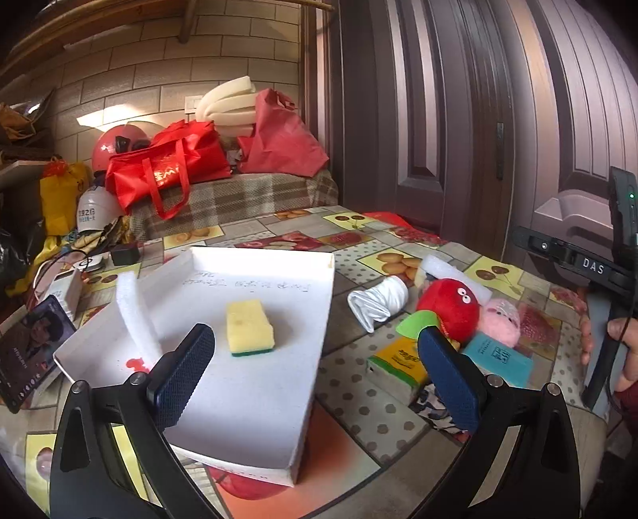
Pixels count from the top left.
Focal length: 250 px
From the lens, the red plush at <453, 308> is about 0.198 m away.
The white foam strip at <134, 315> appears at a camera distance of 0.159 m.
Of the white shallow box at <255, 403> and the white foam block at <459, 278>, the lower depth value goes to the white shallow box.
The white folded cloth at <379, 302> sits 0.259 m from the camera.
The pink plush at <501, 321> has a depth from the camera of 0.192 m.
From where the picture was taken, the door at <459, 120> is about 0.578 m away.
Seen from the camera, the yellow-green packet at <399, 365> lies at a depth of 0.176 m.
